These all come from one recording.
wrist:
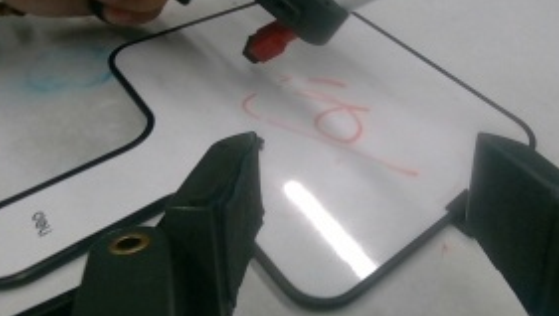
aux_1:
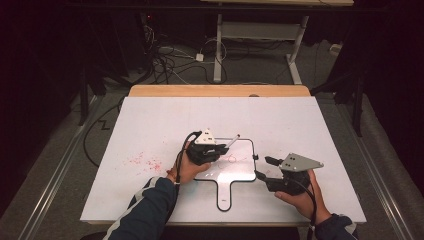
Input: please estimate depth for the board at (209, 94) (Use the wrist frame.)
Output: 24.2 centimetres.
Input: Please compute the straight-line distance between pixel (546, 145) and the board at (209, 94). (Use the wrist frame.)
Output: 18.5 centimetres.
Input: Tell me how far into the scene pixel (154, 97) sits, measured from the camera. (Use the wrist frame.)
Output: 24.0 centimetres.
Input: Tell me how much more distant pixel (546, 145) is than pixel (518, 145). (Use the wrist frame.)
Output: 13.0 centimetres.
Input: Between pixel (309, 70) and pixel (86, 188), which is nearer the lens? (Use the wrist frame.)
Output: Pixel (86, 188).
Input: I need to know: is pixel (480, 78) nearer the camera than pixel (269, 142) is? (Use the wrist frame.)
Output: No.
